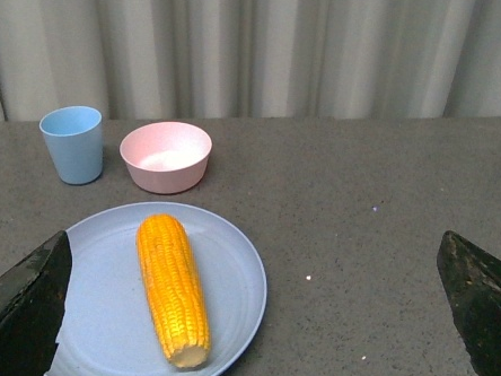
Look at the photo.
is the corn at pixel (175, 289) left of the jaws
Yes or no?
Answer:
yes
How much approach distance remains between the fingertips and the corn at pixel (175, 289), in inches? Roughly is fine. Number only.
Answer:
7
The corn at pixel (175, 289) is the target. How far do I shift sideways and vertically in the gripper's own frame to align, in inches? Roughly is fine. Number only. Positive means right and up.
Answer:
-1, -9
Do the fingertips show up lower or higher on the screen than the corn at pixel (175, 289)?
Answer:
higher
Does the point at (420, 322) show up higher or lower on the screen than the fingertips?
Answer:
lower
